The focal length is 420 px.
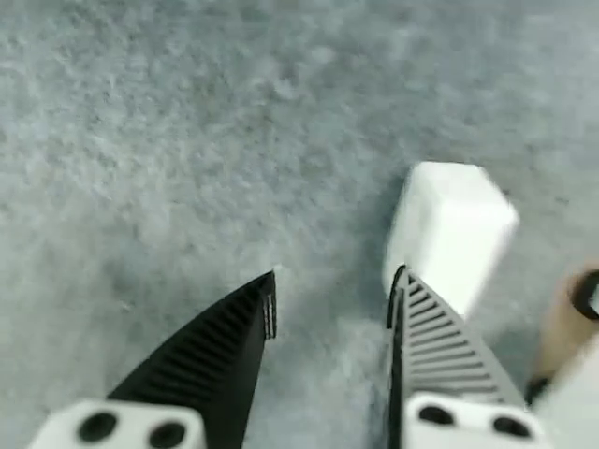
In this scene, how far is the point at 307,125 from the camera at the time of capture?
13.4cm

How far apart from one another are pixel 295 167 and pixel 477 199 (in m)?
0.057

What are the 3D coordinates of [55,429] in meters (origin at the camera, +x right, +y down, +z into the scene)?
(-0.040, 0.033, 0.069)

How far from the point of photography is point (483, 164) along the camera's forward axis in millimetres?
135

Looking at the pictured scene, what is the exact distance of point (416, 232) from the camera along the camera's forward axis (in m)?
0.123

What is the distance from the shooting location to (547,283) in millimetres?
151

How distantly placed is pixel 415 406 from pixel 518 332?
107 mm

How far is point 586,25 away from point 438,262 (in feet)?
0.252

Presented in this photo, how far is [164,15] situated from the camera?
0.123 meters

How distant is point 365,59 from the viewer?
0.407ft

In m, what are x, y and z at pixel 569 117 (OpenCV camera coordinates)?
(0.081, -0.032, 0.127)

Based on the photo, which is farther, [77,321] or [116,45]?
[77,321]

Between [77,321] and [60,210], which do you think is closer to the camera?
[60,210]

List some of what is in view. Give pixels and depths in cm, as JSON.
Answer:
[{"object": "white block", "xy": [450, 233], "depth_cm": 11.1}]

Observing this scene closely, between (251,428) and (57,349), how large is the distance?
0.091m

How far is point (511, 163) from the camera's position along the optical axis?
0.439 feet

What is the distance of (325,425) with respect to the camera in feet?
0.616

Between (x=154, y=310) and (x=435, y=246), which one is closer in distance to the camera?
(x=435, y=246)
